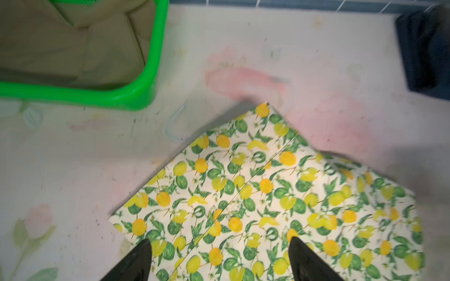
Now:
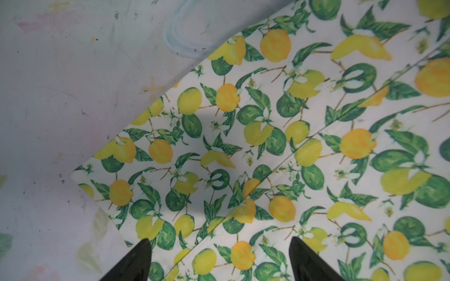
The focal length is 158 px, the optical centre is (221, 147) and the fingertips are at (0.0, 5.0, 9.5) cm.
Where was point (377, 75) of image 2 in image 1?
[265, 156]
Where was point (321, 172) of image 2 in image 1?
[253, 201]
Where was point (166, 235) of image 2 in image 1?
[169, 250]
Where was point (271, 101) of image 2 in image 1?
[224, 166]
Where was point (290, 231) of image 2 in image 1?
[241, 236]
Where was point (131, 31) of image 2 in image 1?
[143, 129]
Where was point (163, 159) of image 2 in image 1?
[165, 204]
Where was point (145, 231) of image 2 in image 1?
[155, 250]
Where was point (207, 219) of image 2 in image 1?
[193, 237]
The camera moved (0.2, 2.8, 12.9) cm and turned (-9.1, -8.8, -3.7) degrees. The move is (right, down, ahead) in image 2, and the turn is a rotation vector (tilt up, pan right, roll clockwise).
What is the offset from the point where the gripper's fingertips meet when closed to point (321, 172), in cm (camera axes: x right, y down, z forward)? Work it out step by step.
Match in image 1: (253, 201)
Lens distortion: small
Corrected for the turn = (253, 201) rotated by (9.1, 8.8, 3.7) degrees = (275, 179)
Shift in x = 275 - 321 = -46 px
Pixels from centre = 275 - 221 = 54 px
Depth = (focal length * move right - pixels from centre * move ahead) / shift = (158 * 0.2 - 54 * 12.9) / (-46) = (31.6 - 696.6) / (-46) = -665 / (-46) = 14.5 cm
Right of the camera ≈ 9.3 cm
Down from the camera ≈ 2.2 cm
Offset = (right, down, depth) - fingertips = (9.3, 2.2, 14.5) - (0.0, 5.0, 9.5) = (9.3, -2.8, 5.0) cm
Is that point where the fingertips would close? no
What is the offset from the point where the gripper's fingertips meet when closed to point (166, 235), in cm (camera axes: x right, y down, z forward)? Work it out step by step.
Match in image 1: (169, 250)
Lens distortion: small
Corrected for the turn = (169, 250) rotated by (9.1, 8.8, 3.7) degrees = (193, 212)
Shift in x = 193 - 166 = 27 px
Pixels from centre = 193 - 221 = -28 px
Depth = (focal length * move right - pixels from centre * move ahead) / shift = (158 * 0.2 - (-28) * 12.9) / 27 = (31.6 - (-361.2)) / 27 = 392.8 / 27 = 14.5 cm
Right of the camera ≈ -5.0 cm
Down from the camera ≈ 7.5 cm
Offset = (right, down, depth) - fingertips = (-5.0, 7.5, 14.5) - (0.0, 5.0, 9.5) = (-5.0, 2.5, 5.0) cm
Is that point where the fingertips would close? no
